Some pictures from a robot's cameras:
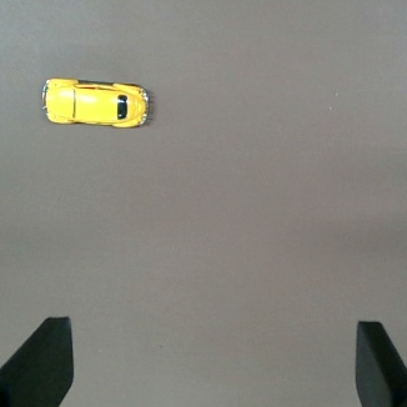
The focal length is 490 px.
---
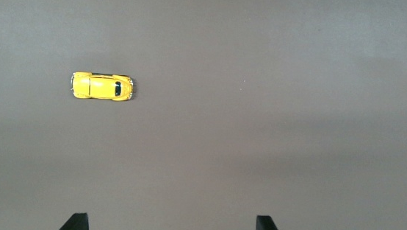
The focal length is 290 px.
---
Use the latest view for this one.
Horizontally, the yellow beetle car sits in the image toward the left.
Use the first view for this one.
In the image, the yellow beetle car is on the left.
